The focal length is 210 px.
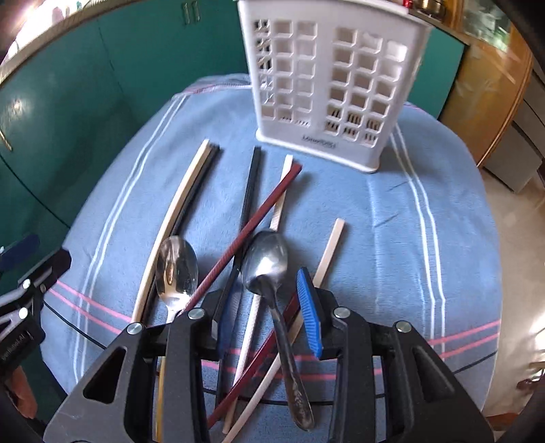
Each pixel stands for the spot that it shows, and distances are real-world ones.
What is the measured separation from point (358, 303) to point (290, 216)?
0.290 feet

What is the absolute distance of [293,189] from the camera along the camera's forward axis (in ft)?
0.614

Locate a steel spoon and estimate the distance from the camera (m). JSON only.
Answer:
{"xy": [269, 269], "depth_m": 0.133}

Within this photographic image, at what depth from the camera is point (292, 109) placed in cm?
17.2

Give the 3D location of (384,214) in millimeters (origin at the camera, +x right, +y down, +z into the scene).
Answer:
(103, -6, 170)

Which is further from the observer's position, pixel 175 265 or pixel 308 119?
pixel 308 119

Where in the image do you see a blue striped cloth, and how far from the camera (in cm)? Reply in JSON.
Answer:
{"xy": [426, 245], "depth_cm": 15.3}

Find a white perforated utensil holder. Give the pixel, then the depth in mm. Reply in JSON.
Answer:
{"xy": [336, 85], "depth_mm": 133}

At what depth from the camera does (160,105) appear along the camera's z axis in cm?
56.9

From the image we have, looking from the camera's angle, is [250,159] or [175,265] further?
[250,159]

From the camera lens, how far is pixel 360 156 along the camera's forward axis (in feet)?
0.607

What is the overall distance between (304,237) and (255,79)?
0.476 feet

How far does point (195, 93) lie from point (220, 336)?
0.351 meters

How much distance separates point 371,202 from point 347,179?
0.033 metres

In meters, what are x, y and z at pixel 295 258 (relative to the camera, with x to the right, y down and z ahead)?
(0.019, 0.028, 0.156)

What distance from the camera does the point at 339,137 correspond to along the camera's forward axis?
17.7 cm

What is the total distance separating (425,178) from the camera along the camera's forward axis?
188mm

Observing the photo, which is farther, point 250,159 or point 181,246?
point 250,159

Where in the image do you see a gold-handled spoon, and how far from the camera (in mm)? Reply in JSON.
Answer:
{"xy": [177, 269], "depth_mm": 133}

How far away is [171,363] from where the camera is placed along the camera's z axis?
4.8 centimetres

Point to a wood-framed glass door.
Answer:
[491,85]

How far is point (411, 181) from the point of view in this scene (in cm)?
18.6
